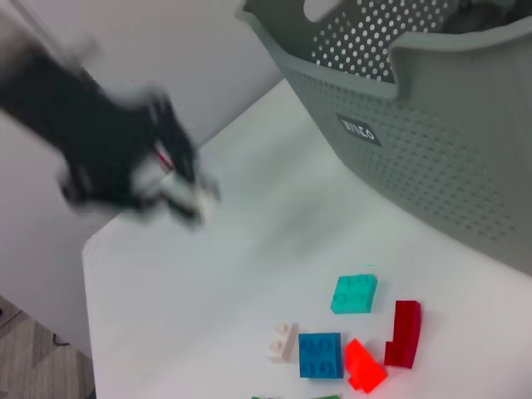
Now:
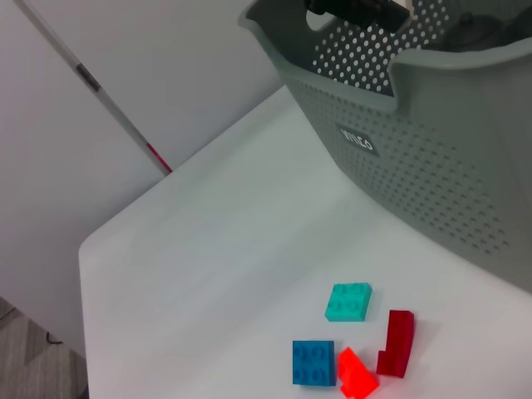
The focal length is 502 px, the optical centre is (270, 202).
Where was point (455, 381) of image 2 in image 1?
[463, 370]
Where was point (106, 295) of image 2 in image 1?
[111, 294]
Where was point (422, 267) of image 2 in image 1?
[427, 256]
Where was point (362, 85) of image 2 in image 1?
[362, 75]
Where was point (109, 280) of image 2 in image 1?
[113, 279]
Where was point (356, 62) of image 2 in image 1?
[355, 53]
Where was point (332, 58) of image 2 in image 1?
[331, 49]
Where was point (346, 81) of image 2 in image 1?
[345, 72]
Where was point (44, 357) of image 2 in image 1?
[51, 359]
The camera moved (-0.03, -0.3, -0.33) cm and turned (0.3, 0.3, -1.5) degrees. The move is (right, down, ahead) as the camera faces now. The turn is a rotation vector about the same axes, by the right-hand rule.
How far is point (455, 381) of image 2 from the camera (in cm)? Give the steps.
Match in image 1: (463, 370)
Lens distortion: small
Without the rotation = (463, 370) rotated by (-0.3, -0.3, 1.5) degrees = (456, 378)
Disparity in y = 378 - 381 = -3 px, too small to triangulate
Depth by eye: about 31.6 cm
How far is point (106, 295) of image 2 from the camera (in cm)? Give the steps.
Match in image 1: (111, 294)
Lens distortion: small
Without the rotation = (111, 294) rotated by (-0.3, -0.3, 1.5) degrees = (106, 293)
Disparity in y = 293 - 295 = -2 px, too small to triangulate
Depth by eye: about 64.2 cm
